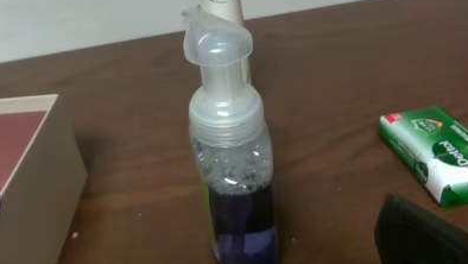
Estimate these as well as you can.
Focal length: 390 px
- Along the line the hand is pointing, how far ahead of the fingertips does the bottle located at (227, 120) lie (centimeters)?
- In the pointing direction, the distance still to close between the jaws and the bottle located at (227, 120) is 9.5 centimeters.
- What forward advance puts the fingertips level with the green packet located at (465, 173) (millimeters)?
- The remaining forward travel before the fingers are even with the green packet located at (465, 173) is 150 millimeters.
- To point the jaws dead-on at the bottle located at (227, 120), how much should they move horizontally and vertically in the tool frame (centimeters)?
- To line the gripper up with the bottle located at (227, 120) in its own frame, it should move 2.0 centimeters right and 2.7 centimeters down.
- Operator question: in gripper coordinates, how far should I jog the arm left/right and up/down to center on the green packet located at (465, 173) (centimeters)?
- Aligning the claw with the green packet located at (465, 173) in gripper coordinates takes 19.8 centimeters right and 10.1 centimeters down.
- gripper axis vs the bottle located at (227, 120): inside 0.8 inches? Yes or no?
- no
